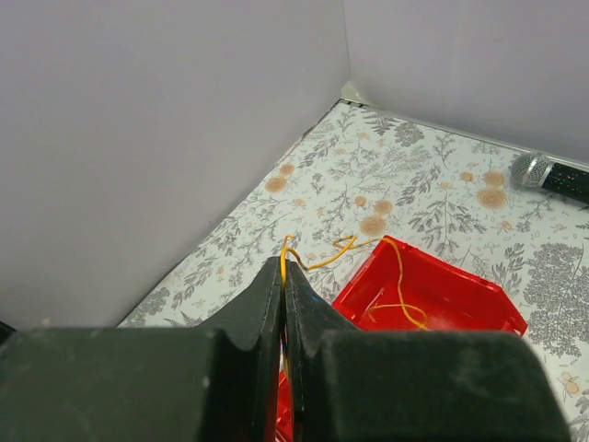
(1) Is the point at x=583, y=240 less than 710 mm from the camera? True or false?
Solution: True.
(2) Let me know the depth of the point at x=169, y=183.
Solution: The point at x=169, y=183 sits 537 mm from the camera.
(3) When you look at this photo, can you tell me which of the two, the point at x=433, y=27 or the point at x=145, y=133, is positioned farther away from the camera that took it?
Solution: Comparing how far the point at x=433, y=27 and the point at x=145, y=133 are from the camera, the farther is the point at x=433, y=27.
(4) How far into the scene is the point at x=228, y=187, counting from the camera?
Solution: From the lens, the point at x=228, y=187 is about 638 mm away.
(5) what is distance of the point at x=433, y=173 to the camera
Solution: Measured from the camera, the point at x=433, y=173 is 596 mm away.
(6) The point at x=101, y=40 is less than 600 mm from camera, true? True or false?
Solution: True.
